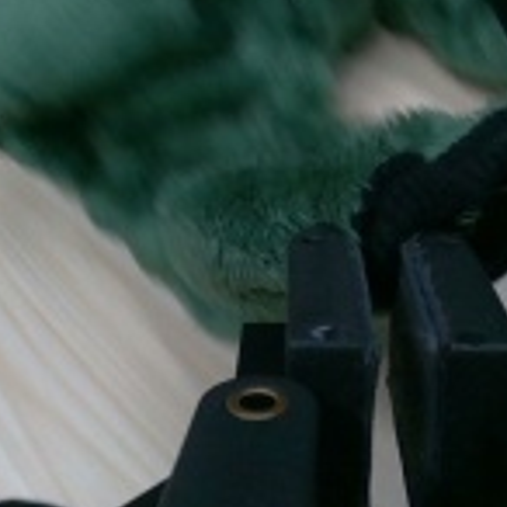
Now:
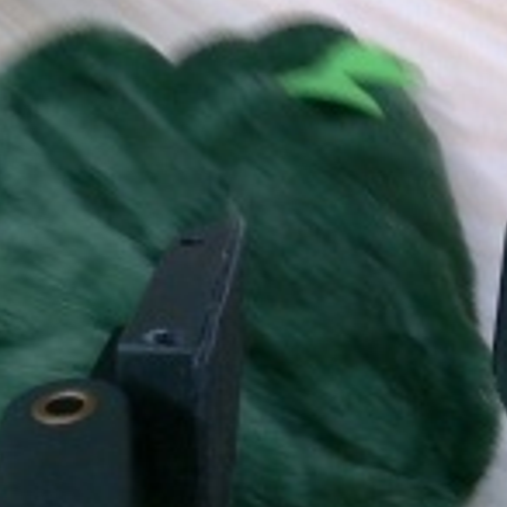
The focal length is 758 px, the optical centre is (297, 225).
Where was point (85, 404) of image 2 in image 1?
on the gripper
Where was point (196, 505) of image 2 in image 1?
on the gripper
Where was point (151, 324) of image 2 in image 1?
on the gripper
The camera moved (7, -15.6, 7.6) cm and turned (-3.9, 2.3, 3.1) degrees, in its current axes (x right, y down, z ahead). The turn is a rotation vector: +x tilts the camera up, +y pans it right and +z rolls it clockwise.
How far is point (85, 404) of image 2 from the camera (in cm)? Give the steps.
Same point in image 1: it moves with the camera, so can't triangulate
Estimated depth: about 6.7 cm
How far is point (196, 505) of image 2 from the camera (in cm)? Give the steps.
Same point in image 1: it moves with the camera, so can't triangulate
Estimated depth: about 7.1 cm
